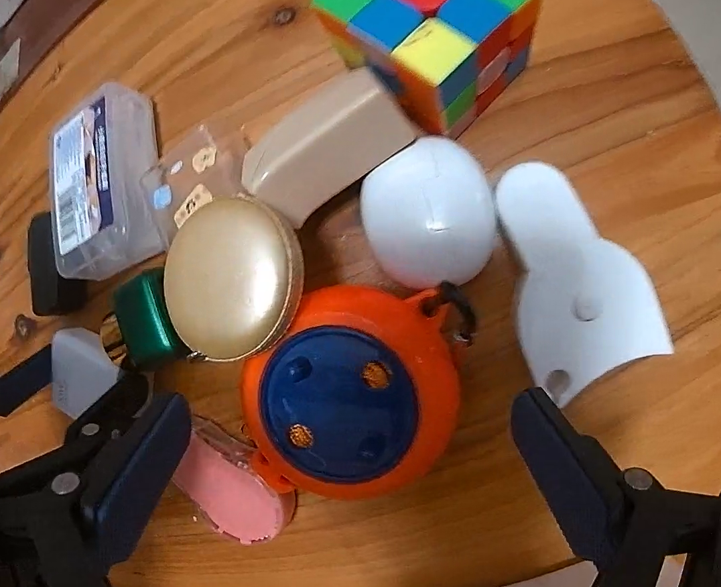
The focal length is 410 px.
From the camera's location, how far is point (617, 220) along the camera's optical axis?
135 mm

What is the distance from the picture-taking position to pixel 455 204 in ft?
0.423

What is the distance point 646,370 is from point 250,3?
0.247m

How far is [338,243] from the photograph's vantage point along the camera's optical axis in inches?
6.28

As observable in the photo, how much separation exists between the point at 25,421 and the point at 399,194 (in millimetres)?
297

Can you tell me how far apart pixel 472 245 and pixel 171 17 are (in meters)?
0.207

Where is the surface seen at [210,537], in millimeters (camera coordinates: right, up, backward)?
(-77, -128, -179)

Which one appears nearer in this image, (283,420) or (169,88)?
(283,420)

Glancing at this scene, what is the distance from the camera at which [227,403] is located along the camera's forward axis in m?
0.174

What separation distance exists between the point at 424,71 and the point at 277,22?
112 millimetres

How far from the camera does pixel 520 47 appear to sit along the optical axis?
0.389 ft

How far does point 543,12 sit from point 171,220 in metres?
0.180

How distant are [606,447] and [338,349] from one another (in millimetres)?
115

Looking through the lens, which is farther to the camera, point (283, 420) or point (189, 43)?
point (189, 43)

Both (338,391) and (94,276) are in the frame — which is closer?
(338,391)

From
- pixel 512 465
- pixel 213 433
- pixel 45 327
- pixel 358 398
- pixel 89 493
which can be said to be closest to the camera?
pixel 89 493

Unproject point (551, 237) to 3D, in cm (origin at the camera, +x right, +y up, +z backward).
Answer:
(6.2, 1.8, -12.4)

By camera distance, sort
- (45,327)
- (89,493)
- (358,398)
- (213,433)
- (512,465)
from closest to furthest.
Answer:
1. (89,493)
2. (358,398)
3. (512,465)
4. (213,433)
5. (45,327)

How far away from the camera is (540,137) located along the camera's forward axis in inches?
5.54

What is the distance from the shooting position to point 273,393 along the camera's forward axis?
0.429 ft

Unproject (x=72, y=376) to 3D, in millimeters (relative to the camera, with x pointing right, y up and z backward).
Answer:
(-129, -39, -151)

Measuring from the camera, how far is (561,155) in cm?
13.9

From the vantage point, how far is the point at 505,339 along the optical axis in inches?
5.76
